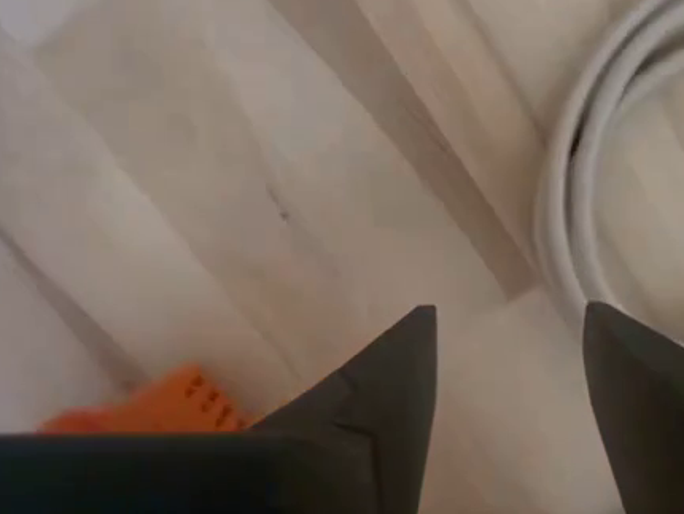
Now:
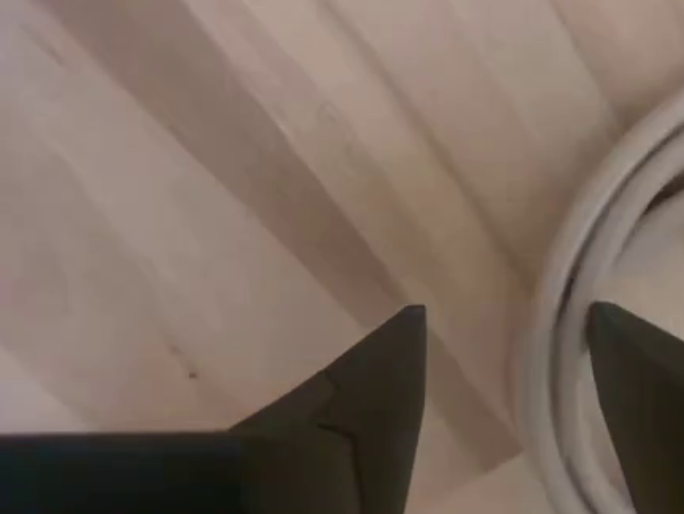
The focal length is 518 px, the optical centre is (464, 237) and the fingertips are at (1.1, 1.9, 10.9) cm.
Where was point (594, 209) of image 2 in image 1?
[594, 73]
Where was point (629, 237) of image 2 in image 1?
[621, 92]
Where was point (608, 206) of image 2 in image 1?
[606, 65]
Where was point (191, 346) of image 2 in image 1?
[284, 187]
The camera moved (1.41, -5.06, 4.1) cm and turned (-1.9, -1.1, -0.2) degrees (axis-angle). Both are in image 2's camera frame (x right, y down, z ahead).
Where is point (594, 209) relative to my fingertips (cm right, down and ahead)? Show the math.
In image 1: (594, 73)
Lens distortion: small
Corrected for the turn = (594, 73) rotated by (1.9, 1.1, 0.2) degrees = (607, 53)
Disparity in y = 53 − 209 = -156 px
Pixels from centre = 53 − 237 = -184 px
Depth = (focal length × move down − pixels from centre × move ahead) ÷ disparity = (518 × (-5.06) − (-184) × 4.1) ÷ (-156) = (-2621.08 − (-754.4)) ÷ (-156) = -1866.68 ÷ (-156) = 12.0 cm
Right of the camera = (x − centre x) × depth ÷ focal length = (594 − 464) × 12.0 ÷ 518 = 3.0 cm
Down from the camera = (y − centre y) × depth ÷ focal length = (209 − 237) × 12.0 ÷ 518 = -0.6 cm
From the fingertips = (right, down, depth) − fingertips = (3.0, -0.6, 12.0) − (1.1, 1.9, 10.9) = (1.9, -2.5, 1.1) cm
Between the fingers? no
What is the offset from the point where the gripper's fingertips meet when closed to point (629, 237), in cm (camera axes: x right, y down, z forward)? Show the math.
In image 1: (621, 92)
Lens distortion: small
Corrected for the turn = (621, 92) rotated by (1.9, 1.1, 0.2) degrees = (634, 73)
Disparity in y = 73 − 237 = -164 px
Pixels from centre = 73 − 237 = -164 px
Depth = (focal length × move down − pixels from centre × move ahead) ÷ disparity = (518 × (-5.06) − (-164) × 4.1) ÷ (-164) = (-2621.08 − (-672.4)) ÷ (-164) = -1948.68 ÷ (-164) = 11.9 cm
Right of the camera = (x − centre x) × depth ÷ focal length = (629 − 464) × 11.9 ÷ 518 = 3.8 cm
Down from the camera = (y − centre y) × depth ÷ focal length = (237 − 237) × 11.9 ÷ 518 = 0.0 cm
From the fingertips = (right, down, depth) − fingertips = (3.8, 0.0, 11.9) − (1.1, 1.9, 10.9) = (2.7, -1.9, 1.0) cm
Between the fingers? no
